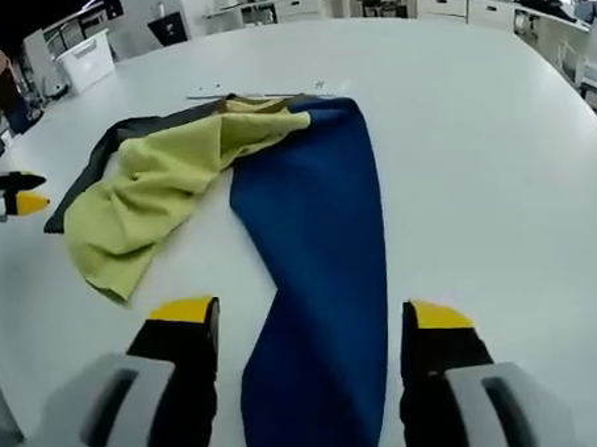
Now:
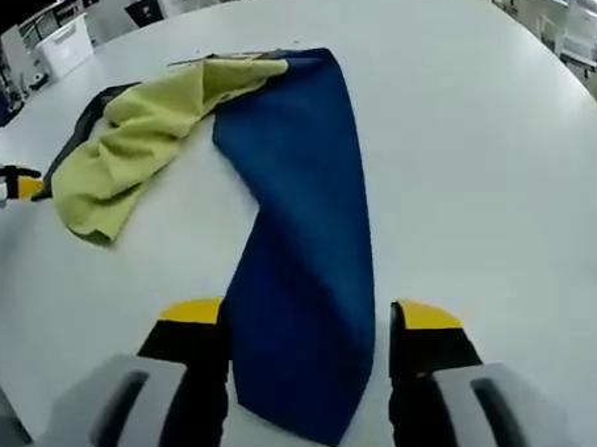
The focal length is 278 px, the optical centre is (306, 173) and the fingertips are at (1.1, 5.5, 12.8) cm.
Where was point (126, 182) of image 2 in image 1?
[140, 240]
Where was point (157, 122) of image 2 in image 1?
[172, 179]
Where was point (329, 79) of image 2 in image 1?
[352, 133]
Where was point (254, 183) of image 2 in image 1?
[272, 259]
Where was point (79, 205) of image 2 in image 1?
[93, 256]
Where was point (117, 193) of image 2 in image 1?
[131, 251]
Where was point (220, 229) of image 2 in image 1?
[236, 298]
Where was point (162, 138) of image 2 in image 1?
[177, 195]
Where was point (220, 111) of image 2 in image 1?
[238, 165]
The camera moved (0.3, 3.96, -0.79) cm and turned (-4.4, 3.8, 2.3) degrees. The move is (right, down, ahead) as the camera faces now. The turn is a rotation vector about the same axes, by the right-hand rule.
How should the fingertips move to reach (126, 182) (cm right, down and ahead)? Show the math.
Match in image 1: (140, 240)
Lens distortion: too large to triangulate
Depth by eye ≈ 20.1 cm
Right of the camera ≈ -15.3 cm
Down from the camera ≈ 0.8 cm
From the fingertips = (right, down, depth) − fingertips = (-15.3, 0.8, 20.1) − (1.1, 5.5, 12.8) = (-16.4, -4.7, 7.3) cm
Between the fingers? no
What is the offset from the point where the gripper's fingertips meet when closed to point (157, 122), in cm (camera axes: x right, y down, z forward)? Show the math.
Match in image 1: (172, 179)
Lens distortion: too large to triangulate
Depth by eye ≈ 22.6 cm
Right of the camera ≈ -13.7 cm
Down from the camera ≈ -4.6 cm
From the fingertips = (right, down, depth) − fingertips = (-13.7, -4.6, 22.6) − (1.1, 5.5, 12.8) = (-14.8, -10.1, 9.8) cm
Between the fingers? no
